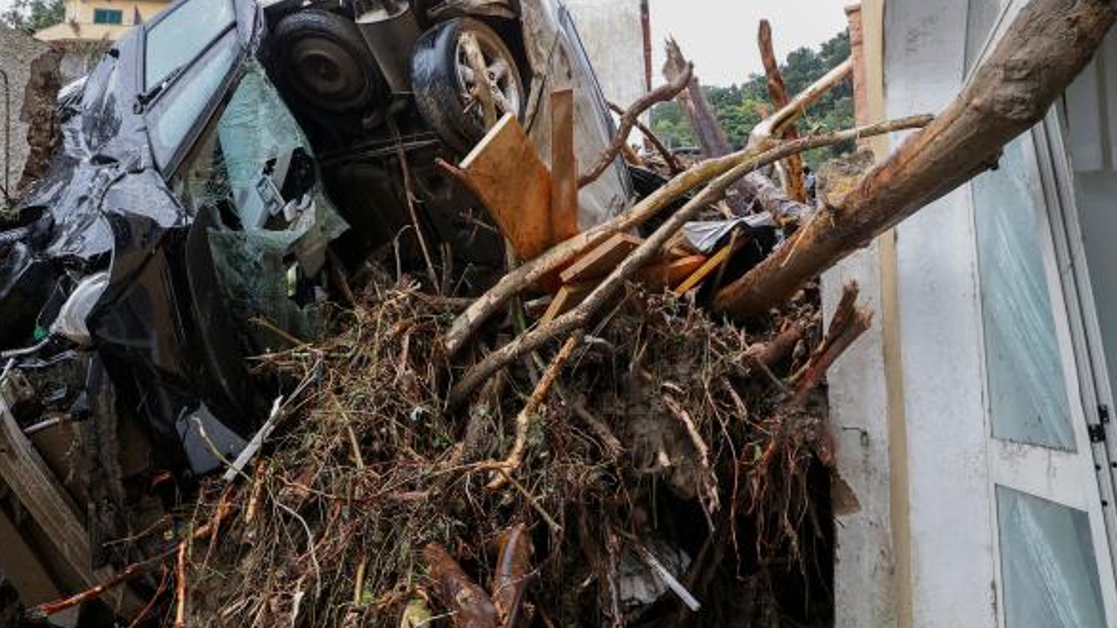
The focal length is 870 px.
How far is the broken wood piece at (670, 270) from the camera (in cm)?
415.4
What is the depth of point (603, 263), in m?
3.51
